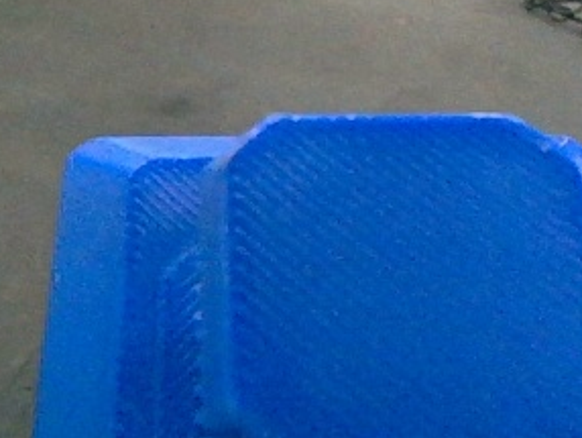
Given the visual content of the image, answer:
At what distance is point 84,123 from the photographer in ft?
2.378

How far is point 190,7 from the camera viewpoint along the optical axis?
1033mm

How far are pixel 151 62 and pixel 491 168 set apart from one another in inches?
32.65

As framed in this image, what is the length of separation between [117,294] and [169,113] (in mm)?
713

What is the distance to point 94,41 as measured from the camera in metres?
0.892

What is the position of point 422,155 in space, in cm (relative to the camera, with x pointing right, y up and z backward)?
(1.1, 0.5, -7.0)

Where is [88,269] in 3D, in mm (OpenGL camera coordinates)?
(-18, -4, -72)

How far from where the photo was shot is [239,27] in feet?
3.284

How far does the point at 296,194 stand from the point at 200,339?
1.4 cm

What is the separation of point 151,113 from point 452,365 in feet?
2.368

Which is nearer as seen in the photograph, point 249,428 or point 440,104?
point 249,428

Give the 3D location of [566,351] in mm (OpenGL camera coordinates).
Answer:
(21, -10, -66)

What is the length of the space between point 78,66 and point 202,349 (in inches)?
32.09

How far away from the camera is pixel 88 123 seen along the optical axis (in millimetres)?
726

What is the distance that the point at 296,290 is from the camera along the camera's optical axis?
0.215 feet

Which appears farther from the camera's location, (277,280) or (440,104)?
(440,104)

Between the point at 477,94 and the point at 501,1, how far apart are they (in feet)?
1.369

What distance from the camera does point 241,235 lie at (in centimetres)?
6.6

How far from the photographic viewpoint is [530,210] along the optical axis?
7.0cm

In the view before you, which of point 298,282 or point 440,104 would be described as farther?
point 440,104

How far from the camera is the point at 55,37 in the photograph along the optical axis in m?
0.887
